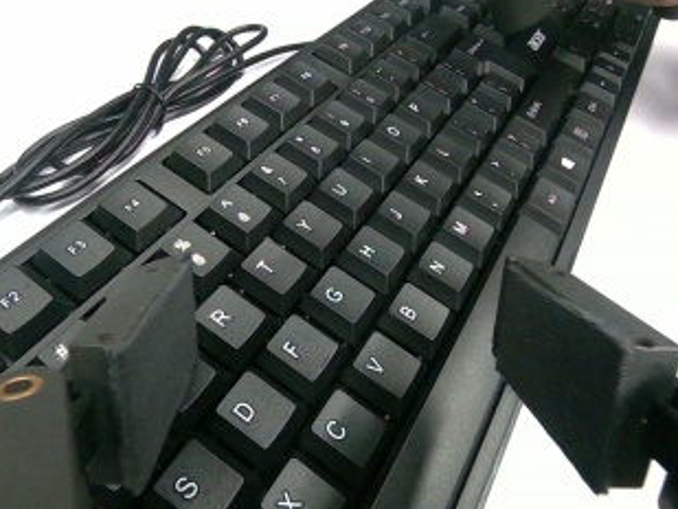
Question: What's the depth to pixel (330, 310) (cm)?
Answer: 12.4

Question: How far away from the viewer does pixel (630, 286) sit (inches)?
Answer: 7.2

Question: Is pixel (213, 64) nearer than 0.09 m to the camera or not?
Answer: No

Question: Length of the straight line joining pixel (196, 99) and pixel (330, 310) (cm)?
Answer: 11.1

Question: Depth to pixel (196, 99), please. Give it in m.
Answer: 0.185

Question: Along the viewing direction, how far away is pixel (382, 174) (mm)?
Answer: 158

